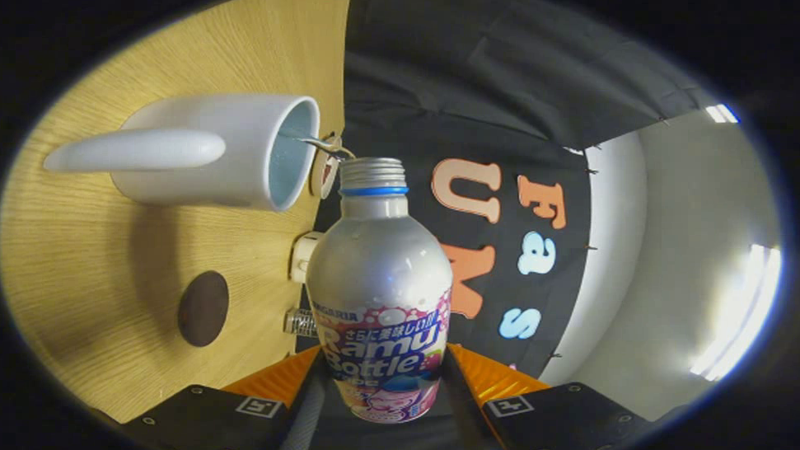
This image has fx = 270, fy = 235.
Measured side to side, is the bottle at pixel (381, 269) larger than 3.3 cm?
Yes.
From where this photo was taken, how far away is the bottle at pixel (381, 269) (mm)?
91 mm.
